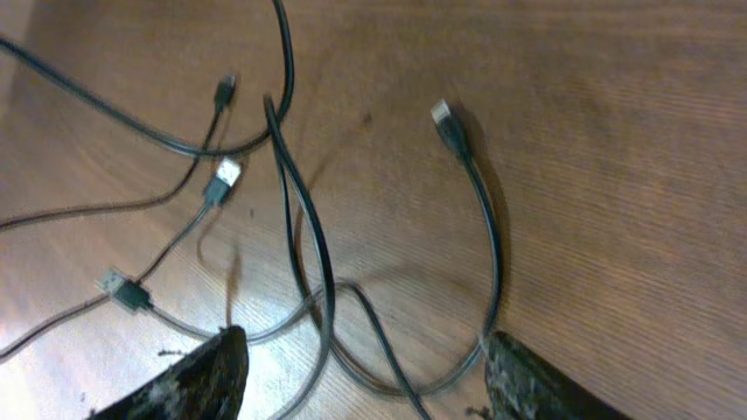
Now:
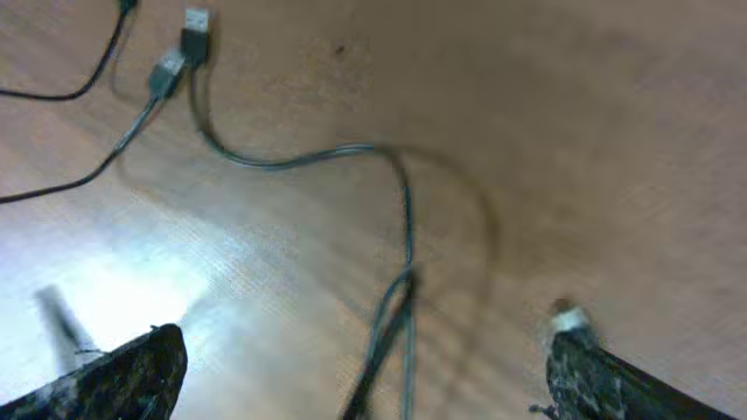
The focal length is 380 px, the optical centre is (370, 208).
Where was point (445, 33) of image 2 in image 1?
[466, 82]
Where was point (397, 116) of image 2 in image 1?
[431, 175]
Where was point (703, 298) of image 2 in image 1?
out of view
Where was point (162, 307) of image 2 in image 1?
hidden
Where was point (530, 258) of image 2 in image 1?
[603, 317]
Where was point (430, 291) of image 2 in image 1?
hidden
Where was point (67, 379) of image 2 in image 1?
on the gripper
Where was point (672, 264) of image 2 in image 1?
out of view
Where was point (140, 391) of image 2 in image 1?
on the gripper
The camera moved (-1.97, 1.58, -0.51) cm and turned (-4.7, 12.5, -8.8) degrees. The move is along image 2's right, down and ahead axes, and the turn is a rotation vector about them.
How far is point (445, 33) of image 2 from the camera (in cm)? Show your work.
Same point in image 1: (466, 82)
Lens distortion: small
Corrected for the turn = (466, 82) rotated by (4.7, -12.5, 8.8) degrees = (403, 62)
Parallax in x = 403 - 445 = -42 px
Pixels from centre = 403 - 370 = 33 px
Depth = (focal length * move right - pixels from centre * move ahead) / parallax = (380 * (-1.97) - 33 * (-0.51)) / (-42) = (-748.6 - (-16.83)) / (-42) = -731.77 / (-42) = 17.4 cm
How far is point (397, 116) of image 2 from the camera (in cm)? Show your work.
Same point in image 1: (431, 175)
Lens distortion: small
Corrected for the turn = (431, 175) rotated by (4.7, -12.5, 8.8) degrees = (355, 147)
Parallax in x = 355 - 397 = -42 px
Pixels from centre = 355 - 370 = -15 px
Depth = (focal length * move right - pixels from centre * move ahead) / parallax = (380 * (-1.97) - (-15) * (-0.51)) / (-42) = (-748.6 - 7.65) / (-42) = -756.25 / (-42) = 18.0 cm
